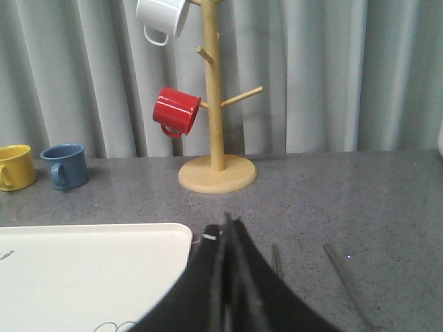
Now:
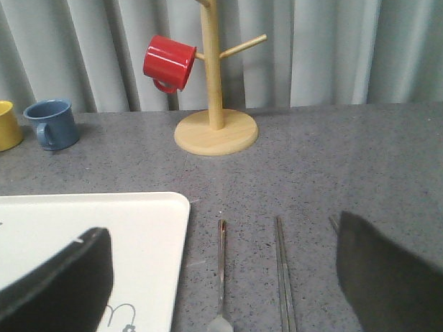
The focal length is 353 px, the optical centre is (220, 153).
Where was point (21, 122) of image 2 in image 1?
[35, 165]
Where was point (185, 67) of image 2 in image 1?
[191, 114]
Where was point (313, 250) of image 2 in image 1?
[309, 274]
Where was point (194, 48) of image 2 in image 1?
[199, 98]
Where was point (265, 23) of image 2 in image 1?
[261, 77]
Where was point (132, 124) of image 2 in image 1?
[139, 167]
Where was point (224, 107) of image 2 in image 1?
[225, 152]
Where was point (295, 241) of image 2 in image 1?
[292, 267]
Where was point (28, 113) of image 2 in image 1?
[44, 155]
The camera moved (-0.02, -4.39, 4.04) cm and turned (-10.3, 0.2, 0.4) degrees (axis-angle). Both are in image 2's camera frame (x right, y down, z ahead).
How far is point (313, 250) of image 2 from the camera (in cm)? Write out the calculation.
Match in image 1: (309, 274)
Lens distortion: small
Without the rotation = (309, 274) rotated by (10.3, -0.2, -0.4) degrees = (304, 206)
Disparity in y = 206 - 250 = -44 px
Pixels from centre = 206 - 153 = 53 px
Depth = (focal length * move down - pixels from centre * move ahead) / disparity = (353 * (-4.39) - 53 * 4.04) / (-44) = (-1549.67 - 214.12) / (-44) = -1763.79 / (-44) = 40.1 cm
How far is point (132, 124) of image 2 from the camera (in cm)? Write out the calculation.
Match in image 1: (139, 167)
Lens distortion: small
Without the rotation = (139, 167) rotated by (10.3, -0.2, -0.4) degrees = (137, 104)
Disparity in y = 104 - 124 = -20 px
Pixels from centre = 104 - 153 = -49 px
Depth = (focal length * move down - pixels from centre * move ahead) / disparity = (353 * (-4.39) - (-49) * 4.04) / (-20) = (-1549.67 - (-197.96)) / (-20) = -1351.71 / (-20) = 67.6 cm
